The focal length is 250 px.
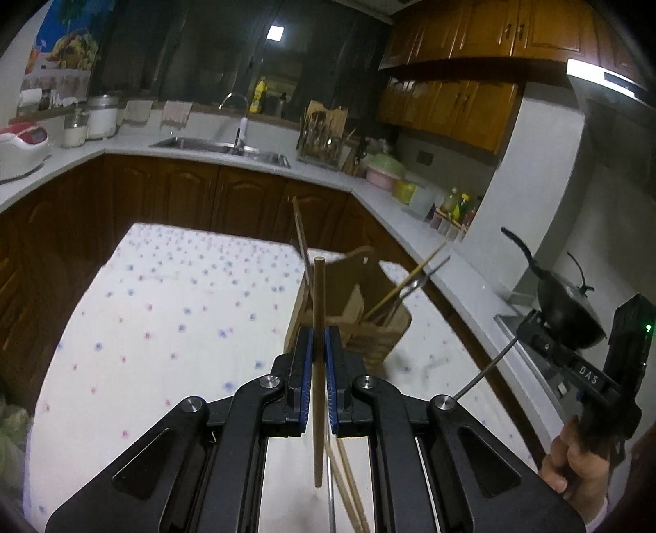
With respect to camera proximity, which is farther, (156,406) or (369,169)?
(369,169)

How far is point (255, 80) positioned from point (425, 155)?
1.35 m

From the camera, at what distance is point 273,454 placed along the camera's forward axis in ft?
0.77

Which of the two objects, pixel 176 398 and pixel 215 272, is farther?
pixel 215 272

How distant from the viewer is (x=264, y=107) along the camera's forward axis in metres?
1.46

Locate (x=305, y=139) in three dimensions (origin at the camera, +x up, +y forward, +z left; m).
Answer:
(0.833, 1.418, 0.082)

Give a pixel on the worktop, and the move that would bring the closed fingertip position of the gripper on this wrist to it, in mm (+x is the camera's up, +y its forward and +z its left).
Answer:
(164, 312), offset (-27, 213, 243)

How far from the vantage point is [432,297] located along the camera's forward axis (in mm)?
670

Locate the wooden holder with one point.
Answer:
(369, 320)

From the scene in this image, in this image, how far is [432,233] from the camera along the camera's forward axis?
3.474 ft

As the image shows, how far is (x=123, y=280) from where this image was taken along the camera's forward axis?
354 mm

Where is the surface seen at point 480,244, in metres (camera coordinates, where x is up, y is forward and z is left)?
(0.113, 0.844, -0.638)

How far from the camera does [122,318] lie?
297 mm

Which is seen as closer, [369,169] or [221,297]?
[221,297]

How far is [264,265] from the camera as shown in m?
0.54

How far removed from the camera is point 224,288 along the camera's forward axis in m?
0.44

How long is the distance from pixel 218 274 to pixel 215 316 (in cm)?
11.1

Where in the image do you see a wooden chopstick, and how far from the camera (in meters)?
(318,312), 0.108 meters

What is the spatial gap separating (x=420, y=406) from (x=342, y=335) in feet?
0.80

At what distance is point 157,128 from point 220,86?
0.56m
